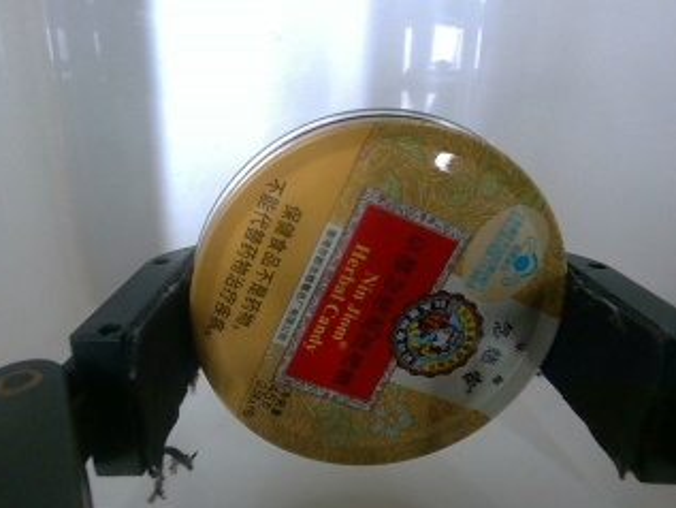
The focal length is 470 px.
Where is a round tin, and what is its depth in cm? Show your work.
Pixel: (378, 280)
Opposite edges: (192, 288), (564, 288)
Apparent size = 564 - 192 = 372 px
Physical size ~ 6.7 cm
Distance = focal length * physical size / apparent size = 470 * 6.7 / 372 = 8.5 cm
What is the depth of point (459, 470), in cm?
23.8
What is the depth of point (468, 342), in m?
0.085
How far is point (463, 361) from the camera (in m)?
0.086
